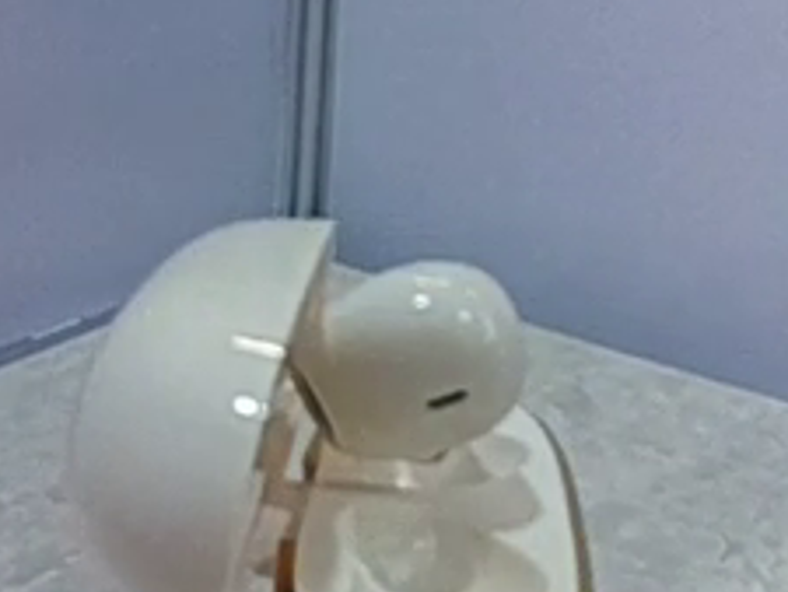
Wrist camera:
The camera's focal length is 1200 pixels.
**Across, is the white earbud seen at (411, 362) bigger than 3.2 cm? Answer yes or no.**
no

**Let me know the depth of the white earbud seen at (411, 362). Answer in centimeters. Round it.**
~9 cm

